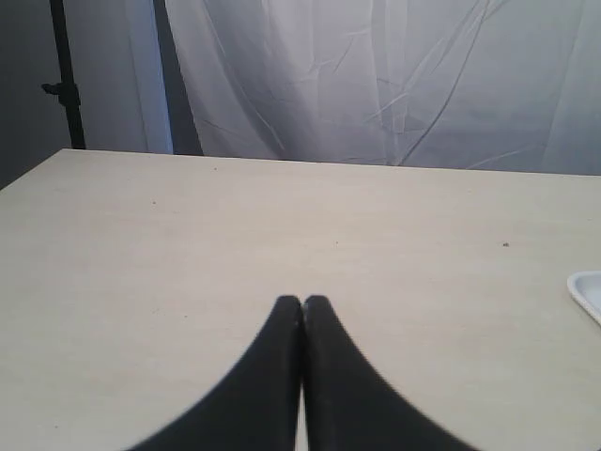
Prompt: Has pixel (99, 122) got more than 1900 mm of space between it and the camera? Reply YES or NO.
Response: NO.

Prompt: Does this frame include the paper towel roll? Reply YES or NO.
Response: NO.

Prompt: Work out which of pixel (455, 327) and pixel (427, 178) is closer to the camera.
Response: Pixel (455, 327).

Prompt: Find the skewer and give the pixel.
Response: Not in this picture.

Prompt: Where in the image can you see a dark stand?
Response: (66, 76)

